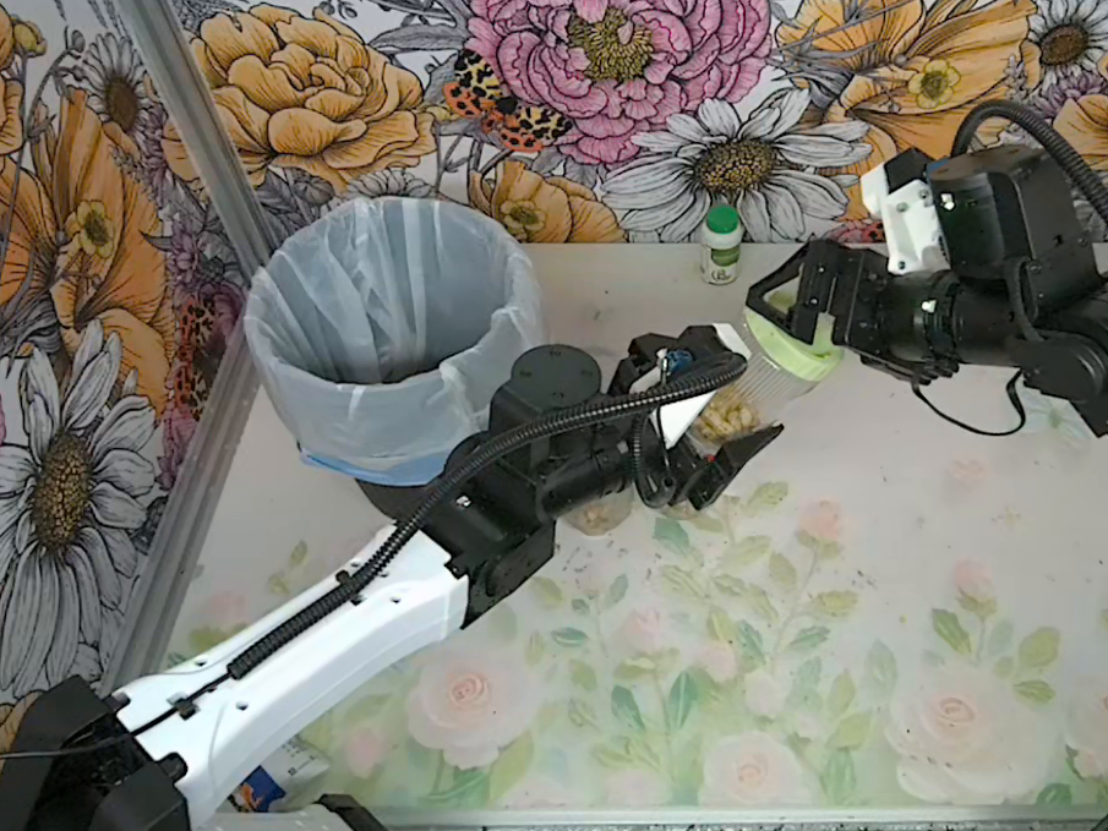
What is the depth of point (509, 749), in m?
0.838
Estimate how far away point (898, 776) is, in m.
0.823
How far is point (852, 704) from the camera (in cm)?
86.5
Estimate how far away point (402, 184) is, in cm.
119.0
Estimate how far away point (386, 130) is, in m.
1.131
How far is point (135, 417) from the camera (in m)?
0.989
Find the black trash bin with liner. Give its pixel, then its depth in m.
(366, 309), 0.933 m
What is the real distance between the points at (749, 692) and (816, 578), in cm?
13.6
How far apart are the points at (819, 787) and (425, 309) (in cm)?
60.2
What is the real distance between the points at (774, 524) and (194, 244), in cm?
75.9
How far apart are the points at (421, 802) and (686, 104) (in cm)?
77.5
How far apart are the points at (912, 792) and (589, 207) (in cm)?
77.4
